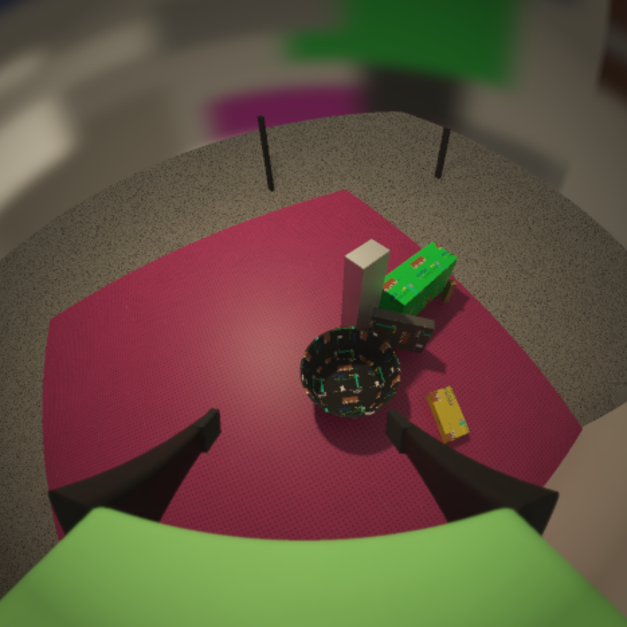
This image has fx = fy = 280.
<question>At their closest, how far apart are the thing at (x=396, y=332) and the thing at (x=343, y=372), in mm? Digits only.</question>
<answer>21</answer>
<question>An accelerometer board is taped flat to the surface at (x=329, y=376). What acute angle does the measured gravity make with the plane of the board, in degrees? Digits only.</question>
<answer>90</answer>
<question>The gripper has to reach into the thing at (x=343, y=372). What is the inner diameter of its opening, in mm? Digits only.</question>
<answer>164</answer>
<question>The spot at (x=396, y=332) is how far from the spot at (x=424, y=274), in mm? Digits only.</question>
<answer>143</answer>
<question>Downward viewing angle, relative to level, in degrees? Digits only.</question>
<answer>53</answer>
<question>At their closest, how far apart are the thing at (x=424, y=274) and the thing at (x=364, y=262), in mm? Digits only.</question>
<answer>13</answer>
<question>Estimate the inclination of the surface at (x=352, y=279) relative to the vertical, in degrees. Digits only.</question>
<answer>0</answer>
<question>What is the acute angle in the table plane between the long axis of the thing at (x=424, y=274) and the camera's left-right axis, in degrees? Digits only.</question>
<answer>40</answer>
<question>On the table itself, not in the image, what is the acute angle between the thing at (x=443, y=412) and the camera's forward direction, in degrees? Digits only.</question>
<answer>10</answer>
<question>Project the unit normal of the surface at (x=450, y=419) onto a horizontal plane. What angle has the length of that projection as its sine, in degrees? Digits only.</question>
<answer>0</answer>
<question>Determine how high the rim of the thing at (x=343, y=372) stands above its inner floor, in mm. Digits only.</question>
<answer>73</answer>
